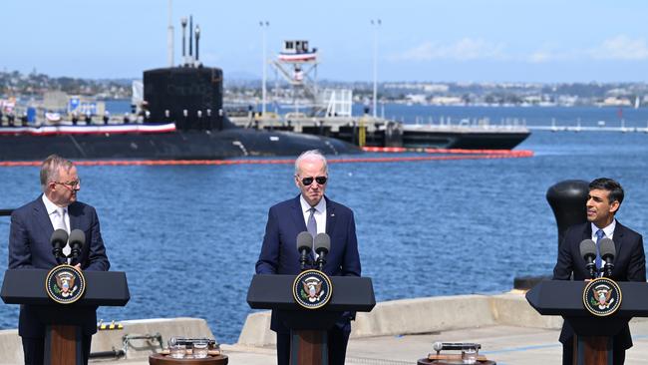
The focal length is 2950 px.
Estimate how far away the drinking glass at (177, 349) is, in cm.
1792.2
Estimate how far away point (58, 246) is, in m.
16.344
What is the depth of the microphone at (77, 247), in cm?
1648.4
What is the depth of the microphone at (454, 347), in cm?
1800.0
